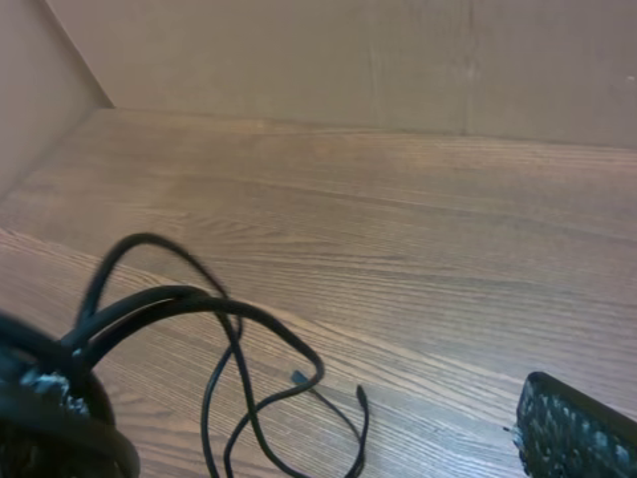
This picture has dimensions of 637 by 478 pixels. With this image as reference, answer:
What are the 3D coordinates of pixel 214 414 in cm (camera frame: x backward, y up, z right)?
(-49.6, -20.4, -12.1)

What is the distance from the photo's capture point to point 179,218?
28.46 inches

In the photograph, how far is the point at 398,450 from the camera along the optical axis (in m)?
0.43

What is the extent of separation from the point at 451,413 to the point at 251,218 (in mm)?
404

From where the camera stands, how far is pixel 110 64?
0.92m

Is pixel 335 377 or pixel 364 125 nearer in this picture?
pixel 335 377

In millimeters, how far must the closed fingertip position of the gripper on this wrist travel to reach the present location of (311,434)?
404

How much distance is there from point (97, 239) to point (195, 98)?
35.4cm

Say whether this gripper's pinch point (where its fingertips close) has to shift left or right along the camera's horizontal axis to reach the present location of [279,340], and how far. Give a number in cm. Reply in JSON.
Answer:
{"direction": "left", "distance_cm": 4.7}

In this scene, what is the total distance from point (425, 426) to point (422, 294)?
15.7 centimetres

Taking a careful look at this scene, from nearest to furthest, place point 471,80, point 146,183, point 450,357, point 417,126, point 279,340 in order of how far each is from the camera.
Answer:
point 450,357 < point 279,340 < point 471,80 < point 417,126 < point 146,183

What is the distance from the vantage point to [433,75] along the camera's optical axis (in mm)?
637

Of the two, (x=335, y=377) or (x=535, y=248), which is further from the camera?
(x=535, y=248)

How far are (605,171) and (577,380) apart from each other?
30.6 cm

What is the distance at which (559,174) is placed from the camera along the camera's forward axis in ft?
1.97

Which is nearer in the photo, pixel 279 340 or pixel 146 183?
pixel 279 340

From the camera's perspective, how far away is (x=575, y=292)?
1.610 feet

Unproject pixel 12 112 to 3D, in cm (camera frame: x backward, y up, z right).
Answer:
(-89.3, 26.9, -64.9)

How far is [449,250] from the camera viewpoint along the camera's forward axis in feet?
1.85

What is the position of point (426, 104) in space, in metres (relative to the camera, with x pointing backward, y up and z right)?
(-0.680, 0.212, 0.170)

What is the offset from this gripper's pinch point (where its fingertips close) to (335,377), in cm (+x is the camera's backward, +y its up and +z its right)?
(-39.7, -12.4, 2.0)

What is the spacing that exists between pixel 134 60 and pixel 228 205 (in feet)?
1.37

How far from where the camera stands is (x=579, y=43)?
0.53 meters

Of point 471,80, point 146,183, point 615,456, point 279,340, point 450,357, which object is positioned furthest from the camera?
point 146,183

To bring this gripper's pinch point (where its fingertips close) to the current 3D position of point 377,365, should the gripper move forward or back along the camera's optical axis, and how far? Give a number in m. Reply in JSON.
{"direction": "forward", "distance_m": 0.395}

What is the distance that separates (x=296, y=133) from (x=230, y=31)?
0.672 feet

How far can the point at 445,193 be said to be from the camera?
626 mm
